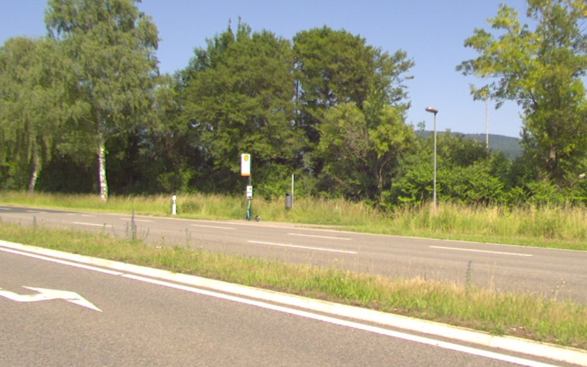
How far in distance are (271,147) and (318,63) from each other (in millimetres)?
7105

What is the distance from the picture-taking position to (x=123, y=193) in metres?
62.0

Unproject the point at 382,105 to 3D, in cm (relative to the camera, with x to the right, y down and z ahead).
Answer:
(543, -458, 3538)

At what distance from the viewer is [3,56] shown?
5566cm

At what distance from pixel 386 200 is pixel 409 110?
10443mm

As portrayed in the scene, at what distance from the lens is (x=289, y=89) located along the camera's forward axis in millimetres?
45147

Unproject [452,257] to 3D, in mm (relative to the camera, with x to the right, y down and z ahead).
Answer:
(3916, 1774, 14251)

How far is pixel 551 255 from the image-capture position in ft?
50.8

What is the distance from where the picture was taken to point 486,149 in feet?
118

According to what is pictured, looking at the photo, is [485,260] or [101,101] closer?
[485,260]

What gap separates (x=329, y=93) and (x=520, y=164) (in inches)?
668

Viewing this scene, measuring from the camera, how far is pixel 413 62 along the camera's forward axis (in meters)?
42.1

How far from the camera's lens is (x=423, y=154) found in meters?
37.0

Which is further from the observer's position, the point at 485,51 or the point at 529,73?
the point at 485,51

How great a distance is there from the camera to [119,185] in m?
63.2

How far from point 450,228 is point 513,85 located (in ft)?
42.4

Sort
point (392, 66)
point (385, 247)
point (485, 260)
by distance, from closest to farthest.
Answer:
point (485, 260) < point (385, 247) < point (392, 66)

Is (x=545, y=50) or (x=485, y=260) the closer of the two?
(x=485, y=260)

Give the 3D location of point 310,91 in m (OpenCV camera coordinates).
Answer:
(1.23, -6.32, 41.99)

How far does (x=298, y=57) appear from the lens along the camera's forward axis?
1878 inches

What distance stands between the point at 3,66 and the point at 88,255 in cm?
4972

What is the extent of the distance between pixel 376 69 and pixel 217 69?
17.1 metres

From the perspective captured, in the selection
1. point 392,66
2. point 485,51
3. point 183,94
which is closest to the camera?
point 485,51
